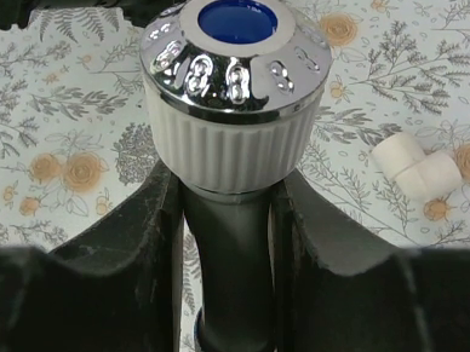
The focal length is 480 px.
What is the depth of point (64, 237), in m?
0.429
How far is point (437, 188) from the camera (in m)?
0.375
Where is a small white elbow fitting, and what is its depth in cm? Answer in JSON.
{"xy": [422, 176], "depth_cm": 37.6}
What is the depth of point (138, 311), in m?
0.061
